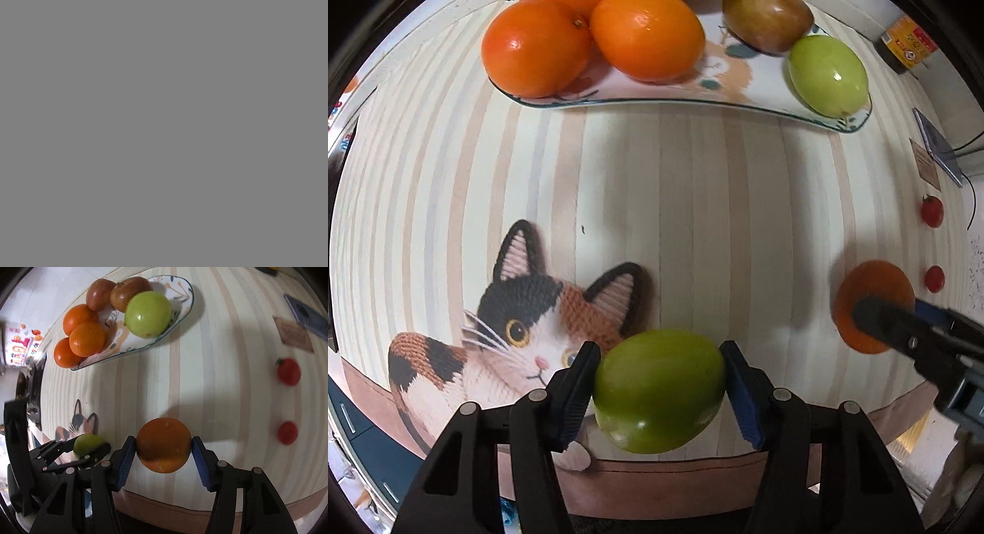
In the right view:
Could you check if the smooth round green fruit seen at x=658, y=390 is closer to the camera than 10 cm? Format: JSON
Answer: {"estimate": true}
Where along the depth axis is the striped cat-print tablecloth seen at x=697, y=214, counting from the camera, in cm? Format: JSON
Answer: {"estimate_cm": 12.8}
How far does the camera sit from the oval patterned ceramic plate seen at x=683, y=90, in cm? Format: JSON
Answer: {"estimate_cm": 11.3}
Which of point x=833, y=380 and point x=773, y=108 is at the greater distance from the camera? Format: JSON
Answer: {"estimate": "point x=833, y=380"}
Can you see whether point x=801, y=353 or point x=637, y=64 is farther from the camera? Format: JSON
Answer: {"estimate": "point x=801, y=353"}
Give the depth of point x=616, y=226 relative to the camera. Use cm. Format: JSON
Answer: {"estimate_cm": 12.6}
